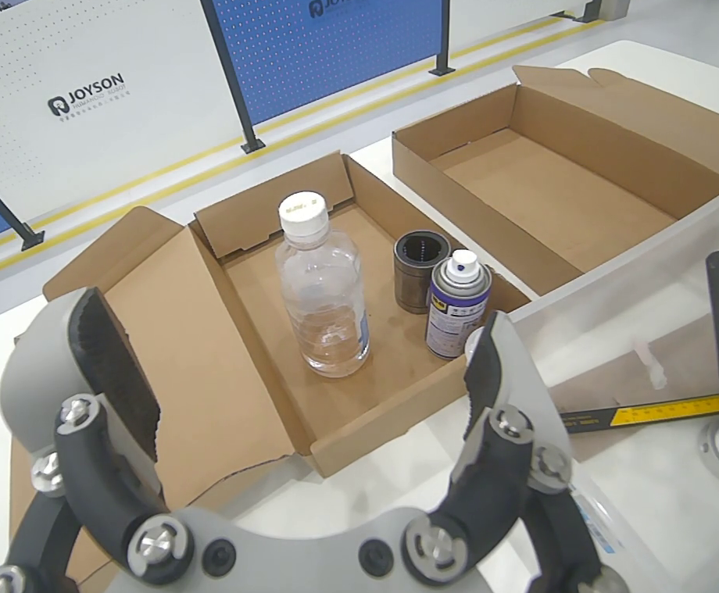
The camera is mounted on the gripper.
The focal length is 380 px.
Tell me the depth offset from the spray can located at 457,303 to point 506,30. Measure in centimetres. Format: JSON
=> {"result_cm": 255}
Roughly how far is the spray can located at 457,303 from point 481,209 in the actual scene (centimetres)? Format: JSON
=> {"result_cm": 16}
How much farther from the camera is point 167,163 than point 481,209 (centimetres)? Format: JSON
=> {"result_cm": 176}
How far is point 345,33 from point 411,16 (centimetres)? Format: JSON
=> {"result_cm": 47}
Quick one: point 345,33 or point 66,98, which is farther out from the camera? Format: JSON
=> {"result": "point 345,33"}
